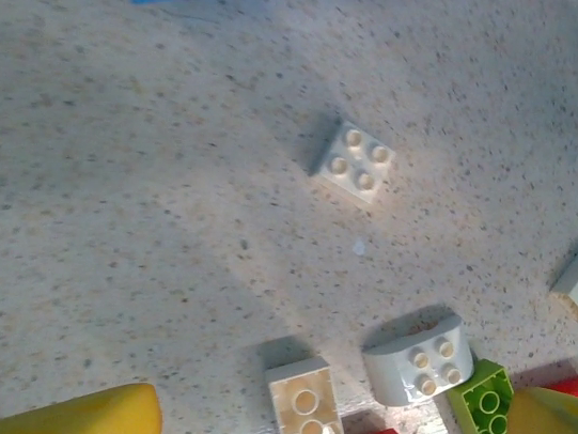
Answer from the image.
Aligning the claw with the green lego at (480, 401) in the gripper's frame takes 8.3 centimetres right and 10.6 centimetres down.
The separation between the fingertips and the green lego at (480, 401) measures 17.1 centimetres.
